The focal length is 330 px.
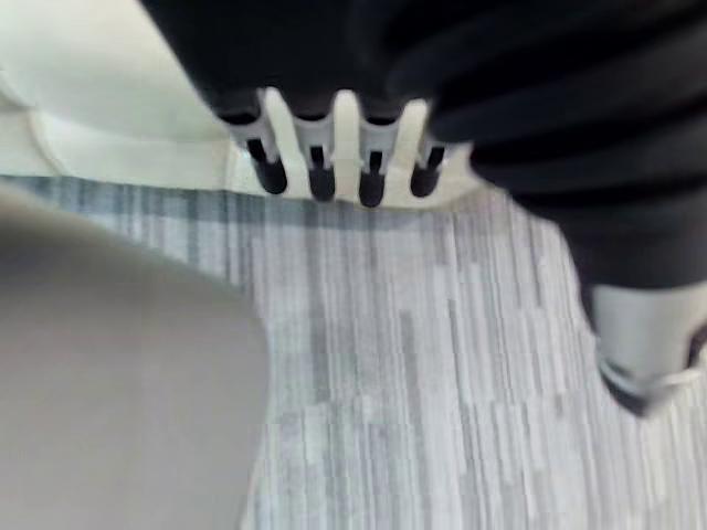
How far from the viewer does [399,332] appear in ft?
2.334

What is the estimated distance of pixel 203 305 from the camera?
0.157m

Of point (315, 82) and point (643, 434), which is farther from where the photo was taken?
point (643, 434)

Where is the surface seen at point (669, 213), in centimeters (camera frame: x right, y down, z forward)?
(6.2, -1.2, 6.7)

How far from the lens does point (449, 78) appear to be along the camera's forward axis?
6.4 centimetres

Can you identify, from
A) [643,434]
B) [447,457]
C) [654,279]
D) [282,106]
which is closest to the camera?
[654,279]

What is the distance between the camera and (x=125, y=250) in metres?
0.132

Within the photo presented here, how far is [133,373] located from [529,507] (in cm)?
95.3

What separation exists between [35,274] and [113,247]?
32 millimetres

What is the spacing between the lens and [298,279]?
0.639 metres

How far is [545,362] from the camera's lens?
85.4 cm

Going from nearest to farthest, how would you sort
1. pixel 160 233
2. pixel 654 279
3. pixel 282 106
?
pixel 654 279 → pixel 282 106 → pixel 160 233

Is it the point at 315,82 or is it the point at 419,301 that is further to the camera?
the point at 419,301

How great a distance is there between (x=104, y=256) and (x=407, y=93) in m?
0.118

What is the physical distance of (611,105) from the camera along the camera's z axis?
0.056 metres

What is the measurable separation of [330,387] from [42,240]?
582 millimetres

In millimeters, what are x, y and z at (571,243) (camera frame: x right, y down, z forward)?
(54, -8, 86)

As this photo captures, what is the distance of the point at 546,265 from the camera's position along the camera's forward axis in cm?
90.2

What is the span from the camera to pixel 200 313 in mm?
153

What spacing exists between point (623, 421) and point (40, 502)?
1218 mm

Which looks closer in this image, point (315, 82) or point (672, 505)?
point (315, 82)

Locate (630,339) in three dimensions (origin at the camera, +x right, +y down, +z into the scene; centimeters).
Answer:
(7.7, 1.9, 9.6)

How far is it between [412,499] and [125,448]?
70.3cm
